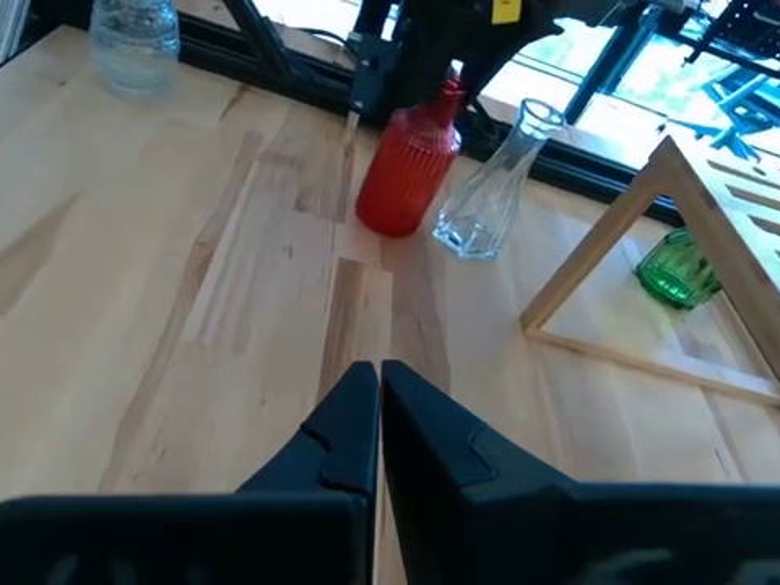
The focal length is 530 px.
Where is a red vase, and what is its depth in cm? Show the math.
Pixel: (420, 145)
Edges: (375, 229), (454, 76)
Apparent span = √((454 − 375)² + (229 − 76)²) = 172 px
Actual span ≈ 13.2 cm
Distance from the camera = focal length × actual span ÷ apparent span = 530 × 13.2 ÷ 172 = 40.7 cm
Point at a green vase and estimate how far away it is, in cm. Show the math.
Pixel: (675, 273)
Edges: (656, 244), (695, 306)
Apparent span = √((695 − 656)² + (306 − 244)²) = 73 px
Actual span ≈ 6.7 cm
Distance from the camera = focal length × actual span ÷ apparent span = 530 × 6.7 ÷ 73 = 48.6 cm
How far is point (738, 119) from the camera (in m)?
2.980
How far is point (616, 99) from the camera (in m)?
3.130
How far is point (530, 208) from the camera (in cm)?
54.5
